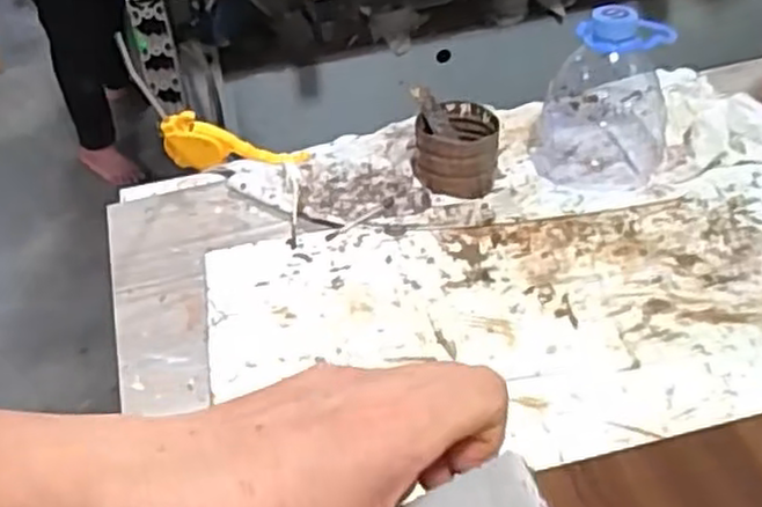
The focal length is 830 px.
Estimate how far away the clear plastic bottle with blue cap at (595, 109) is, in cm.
63.1
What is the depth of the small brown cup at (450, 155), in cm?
65.1
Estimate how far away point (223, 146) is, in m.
0.723
